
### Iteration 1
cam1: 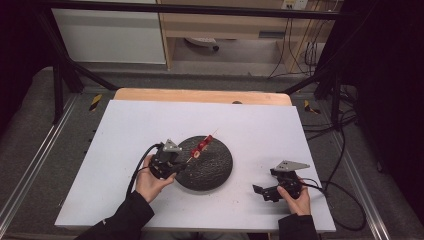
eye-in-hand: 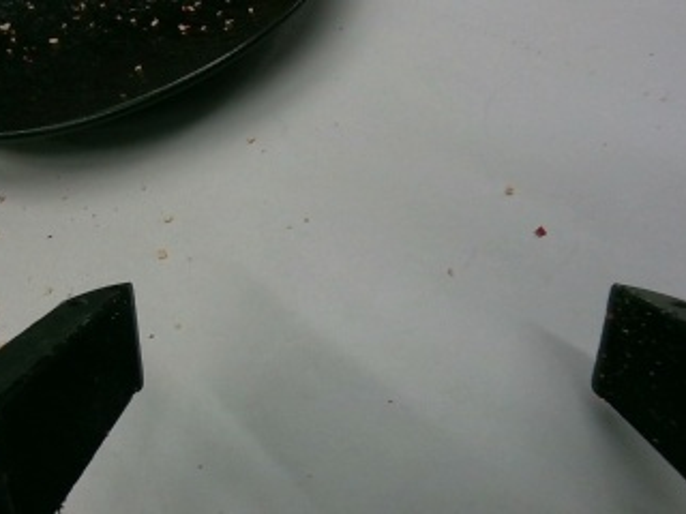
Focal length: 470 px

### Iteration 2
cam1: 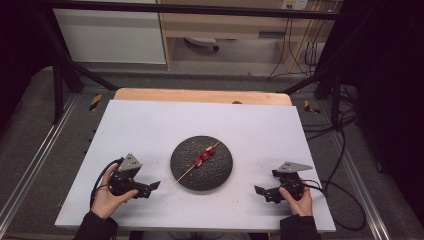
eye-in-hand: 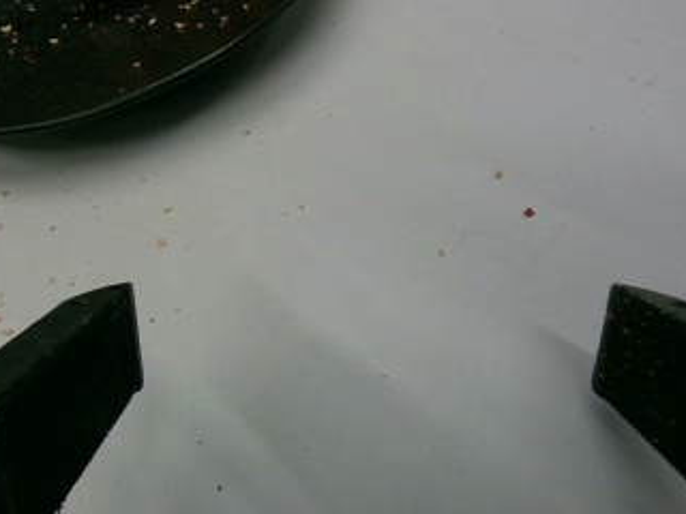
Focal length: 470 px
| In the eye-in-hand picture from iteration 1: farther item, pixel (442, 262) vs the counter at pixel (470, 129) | The counter at pixel (470, 129) |
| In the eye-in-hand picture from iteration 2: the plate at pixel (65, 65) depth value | 0.184 metres |
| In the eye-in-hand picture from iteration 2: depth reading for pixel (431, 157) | 0.145 metres |
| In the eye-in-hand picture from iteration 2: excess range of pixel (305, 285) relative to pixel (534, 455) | 0.029 metres |
